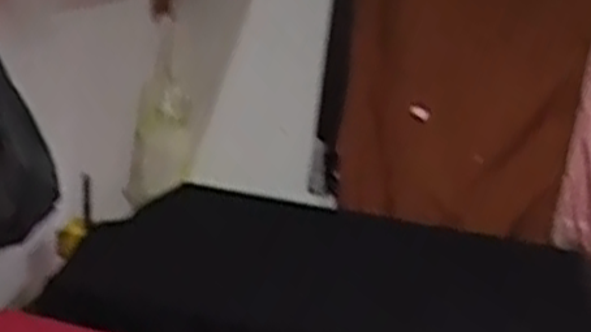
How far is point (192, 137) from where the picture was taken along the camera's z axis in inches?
64.09

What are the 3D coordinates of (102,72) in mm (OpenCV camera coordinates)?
(-328, -159, 1579)

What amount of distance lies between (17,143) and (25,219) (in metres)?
0.094

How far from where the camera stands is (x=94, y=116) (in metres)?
1.574

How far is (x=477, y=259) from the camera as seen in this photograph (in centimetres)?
122.2

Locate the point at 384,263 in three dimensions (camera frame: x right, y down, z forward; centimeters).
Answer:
(12.2, 13.3, 126.8)

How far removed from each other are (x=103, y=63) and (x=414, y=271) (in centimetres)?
66.3

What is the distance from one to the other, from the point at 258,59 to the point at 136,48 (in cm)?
21.0

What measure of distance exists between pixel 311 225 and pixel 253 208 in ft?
0.285

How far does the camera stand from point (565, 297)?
1226 millimetres

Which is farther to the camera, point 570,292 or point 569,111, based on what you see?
point 569,111

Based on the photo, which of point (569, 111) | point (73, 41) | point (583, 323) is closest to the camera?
point (583, 323)

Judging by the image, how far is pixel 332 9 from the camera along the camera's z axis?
5.171 feet

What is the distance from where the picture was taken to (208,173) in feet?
5.426

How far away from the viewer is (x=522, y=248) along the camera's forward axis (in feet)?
4.035

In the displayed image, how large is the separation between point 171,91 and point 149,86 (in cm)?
4.0

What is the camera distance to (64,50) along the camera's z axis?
155.0 centimetres

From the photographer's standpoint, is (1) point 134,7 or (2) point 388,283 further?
(1) point 134,7

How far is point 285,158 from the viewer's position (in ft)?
5.366

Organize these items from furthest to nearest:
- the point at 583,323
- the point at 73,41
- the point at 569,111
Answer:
the point at 73,41
the point at 569,111
the point at 583,323

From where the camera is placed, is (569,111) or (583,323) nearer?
(583,323)

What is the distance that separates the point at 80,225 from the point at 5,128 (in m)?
0.201

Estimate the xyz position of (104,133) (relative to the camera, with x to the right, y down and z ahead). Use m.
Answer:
(-0.325, -0.056, 1.585)
